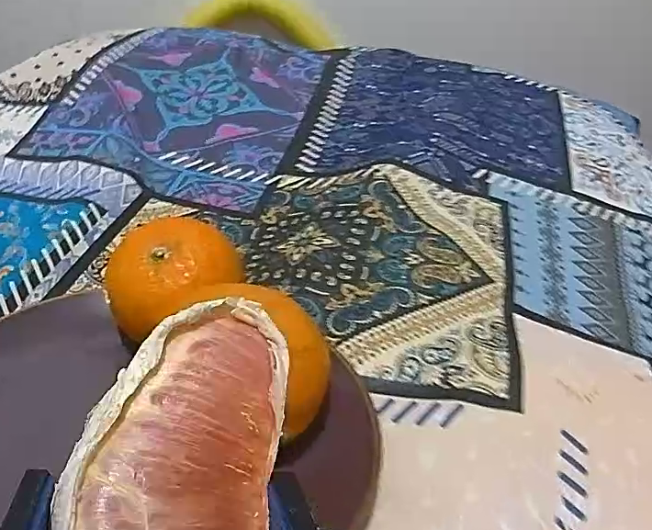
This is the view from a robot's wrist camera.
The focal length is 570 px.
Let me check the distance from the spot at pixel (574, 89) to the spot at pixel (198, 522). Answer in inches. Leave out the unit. 52.9
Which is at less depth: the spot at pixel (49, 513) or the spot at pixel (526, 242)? spot at pixel (49, 513)
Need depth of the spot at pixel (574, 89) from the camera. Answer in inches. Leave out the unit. 47.1
